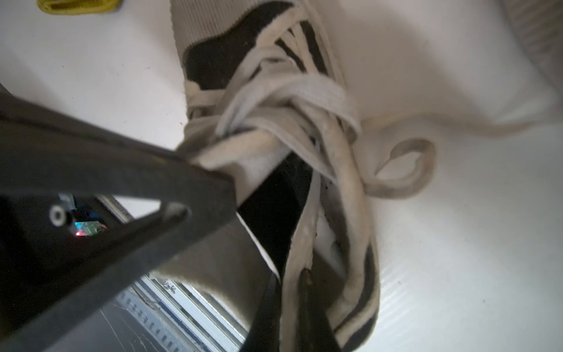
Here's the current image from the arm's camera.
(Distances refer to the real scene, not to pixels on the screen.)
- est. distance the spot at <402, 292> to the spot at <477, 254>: 6 cm.
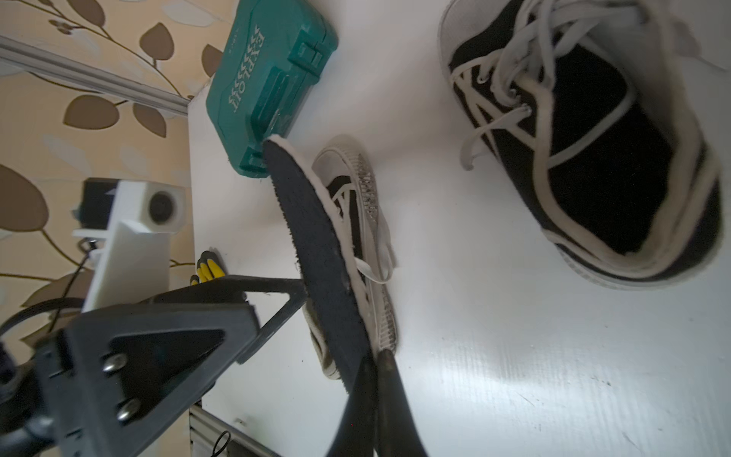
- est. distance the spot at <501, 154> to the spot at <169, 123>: 85 cm.
